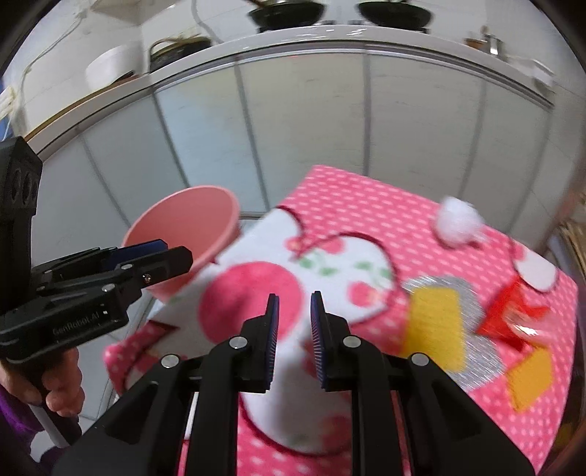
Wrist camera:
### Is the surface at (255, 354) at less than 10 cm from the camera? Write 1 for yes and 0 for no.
1

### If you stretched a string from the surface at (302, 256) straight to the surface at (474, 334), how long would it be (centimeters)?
20.9

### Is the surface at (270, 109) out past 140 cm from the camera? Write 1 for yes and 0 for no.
0

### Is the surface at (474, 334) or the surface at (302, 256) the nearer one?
surface at (474, 334)

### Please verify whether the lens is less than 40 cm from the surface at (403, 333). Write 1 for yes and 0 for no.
1

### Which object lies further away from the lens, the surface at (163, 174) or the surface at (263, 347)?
surface at (163, 174)

